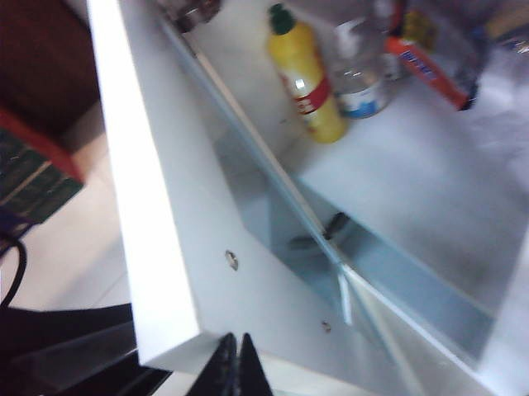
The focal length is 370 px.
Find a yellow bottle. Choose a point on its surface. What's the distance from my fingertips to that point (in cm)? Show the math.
Where the fingertips would meet: pixel (234, 342), depth ≈ 9.6 cm
Yellow bottle: pixel (293, 49), depth ≈ 45.0 cm
Forward = object depth - fingertip depth = 45.0 - 9.6 = 35.4 cm
Right of the fingertips ≈ 3.7 cm
Down from the fingertips ≈ -21.4 cm
Total distance = sqrt(forward^2 + right^2 + down^2) = sqrt(35.4^2 + 3.7^2 + (-21.4)^2) = 41.5 cm
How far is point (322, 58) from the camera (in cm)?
51.7
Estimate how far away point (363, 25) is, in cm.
50.8
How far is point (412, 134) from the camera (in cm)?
55.6
